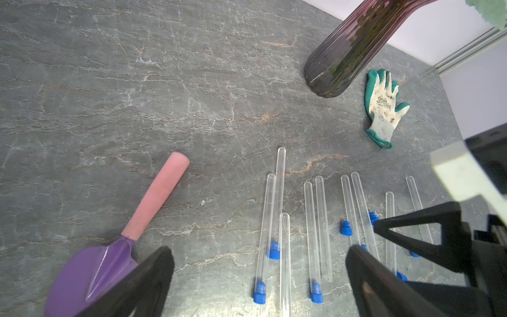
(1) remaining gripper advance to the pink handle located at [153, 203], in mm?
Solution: 97
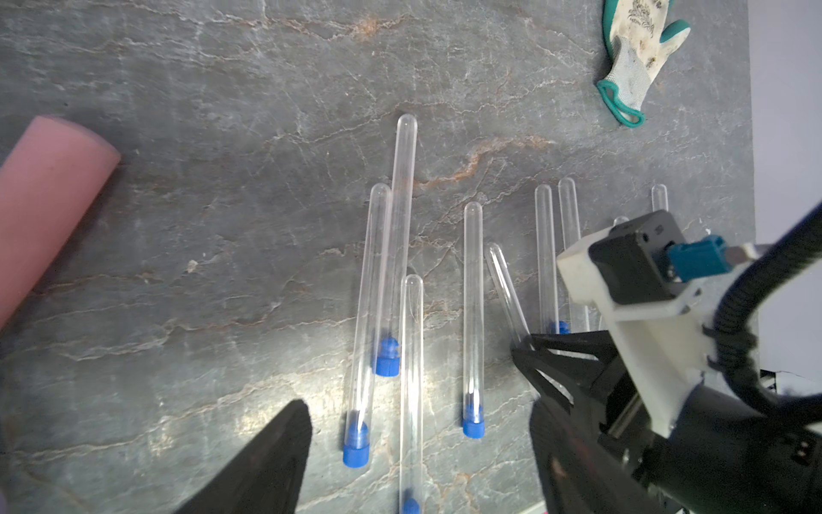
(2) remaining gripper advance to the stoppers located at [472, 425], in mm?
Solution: 69
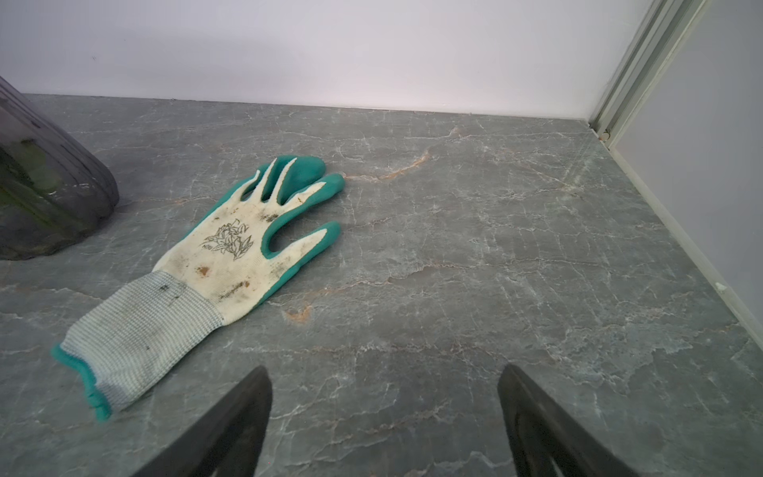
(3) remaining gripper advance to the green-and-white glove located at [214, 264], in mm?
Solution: 102
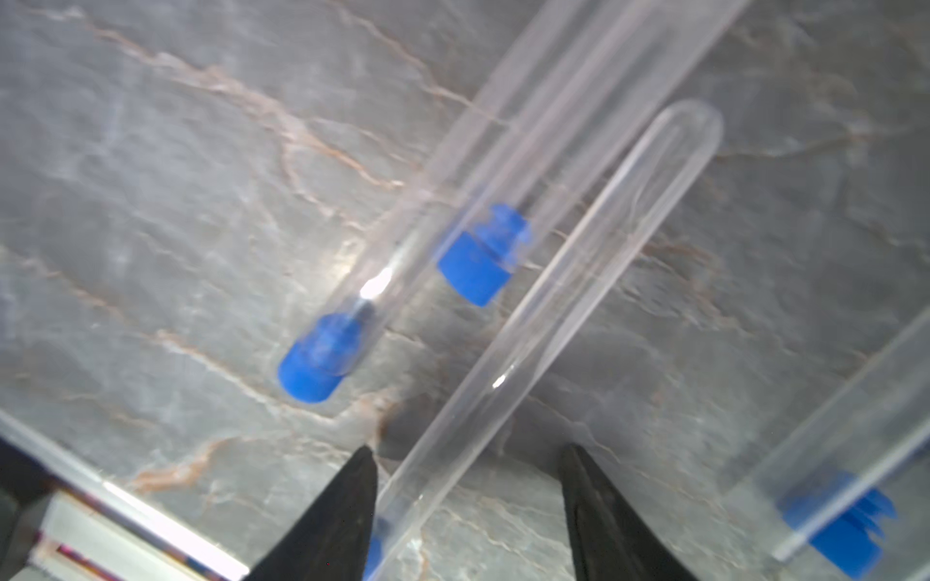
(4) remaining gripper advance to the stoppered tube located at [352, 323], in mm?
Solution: 15
